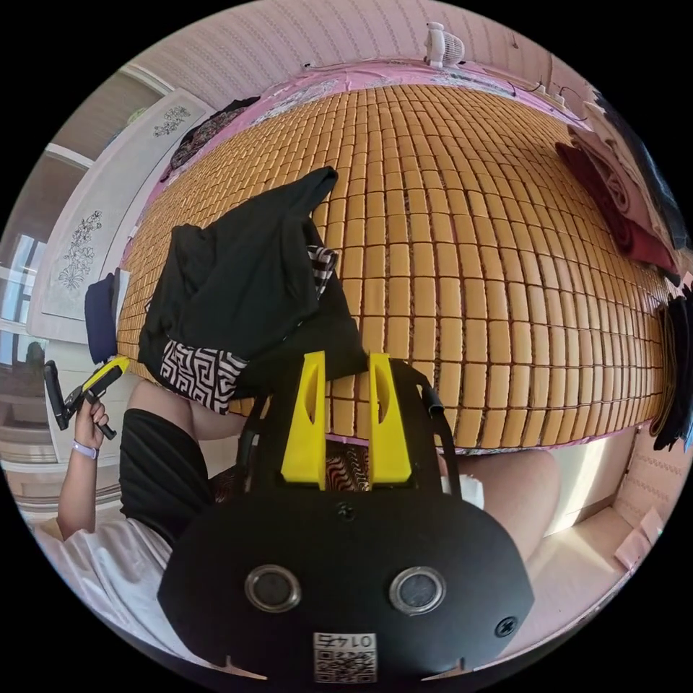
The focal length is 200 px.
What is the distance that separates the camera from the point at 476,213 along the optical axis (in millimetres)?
147

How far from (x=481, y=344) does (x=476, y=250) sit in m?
0.086

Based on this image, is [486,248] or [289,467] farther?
[486,248]

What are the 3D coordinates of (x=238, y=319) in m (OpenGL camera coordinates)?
(-0.112, 0.036, -0.192)

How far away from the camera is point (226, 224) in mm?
206

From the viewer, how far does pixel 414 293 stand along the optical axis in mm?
159

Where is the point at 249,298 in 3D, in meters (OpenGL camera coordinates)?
(-0.100, 0.057, -0.192)

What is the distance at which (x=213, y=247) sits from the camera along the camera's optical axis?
209 mm

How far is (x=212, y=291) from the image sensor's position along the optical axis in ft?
0.643

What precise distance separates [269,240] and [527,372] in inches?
10.89

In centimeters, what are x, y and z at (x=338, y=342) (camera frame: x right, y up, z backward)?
(-0.7, 0.9, -16.5)

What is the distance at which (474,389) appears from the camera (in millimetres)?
140

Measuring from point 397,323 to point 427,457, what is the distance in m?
0.118

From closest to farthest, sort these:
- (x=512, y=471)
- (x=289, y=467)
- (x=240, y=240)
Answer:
(x=289, y=467)
(x=512, y=471)
(x=240, y=240)

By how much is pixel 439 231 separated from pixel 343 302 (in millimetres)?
113

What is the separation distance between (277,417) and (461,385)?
138mm

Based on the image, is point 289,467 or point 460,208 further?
point 460,208

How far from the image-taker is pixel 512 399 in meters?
0.130

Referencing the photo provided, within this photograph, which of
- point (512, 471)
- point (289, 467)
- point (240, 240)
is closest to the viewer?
point (289, 467)

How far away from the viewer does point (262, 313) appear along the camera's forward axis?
0.187m

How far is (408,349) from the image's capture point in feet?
0.518

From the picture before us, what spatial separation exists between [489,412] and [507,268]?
12.6 centimetres

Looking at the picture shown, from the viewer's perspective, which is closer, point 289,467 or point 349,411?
point 289,467
